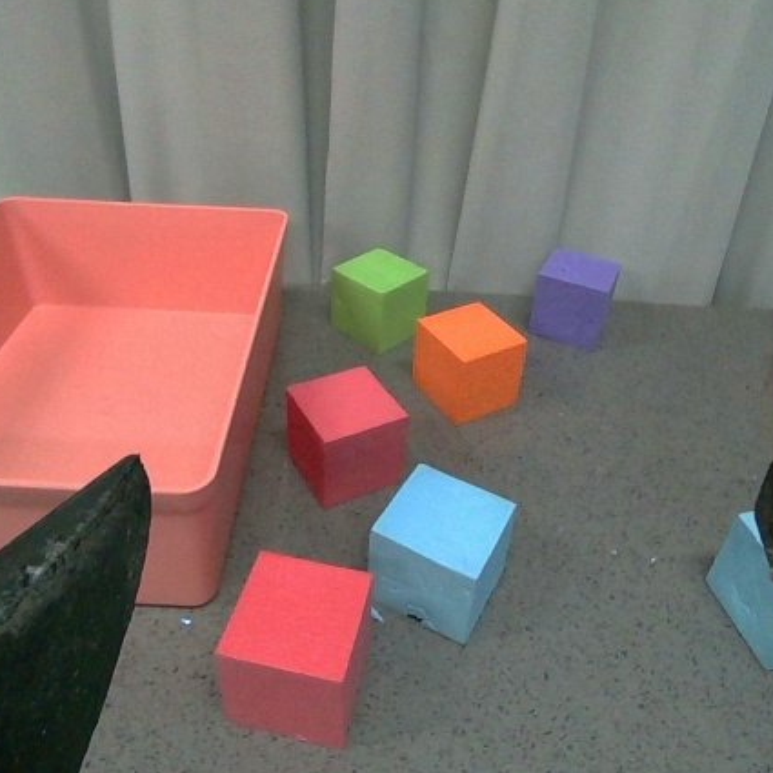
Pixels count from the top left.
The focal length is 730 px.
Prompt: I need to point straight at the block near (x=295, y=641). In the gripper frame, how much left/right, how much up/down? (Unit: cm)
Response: left: 4.8 cm; down: 20.9 cm

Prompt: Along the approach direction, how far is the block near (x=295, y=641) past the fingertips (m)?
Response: 0.138 m

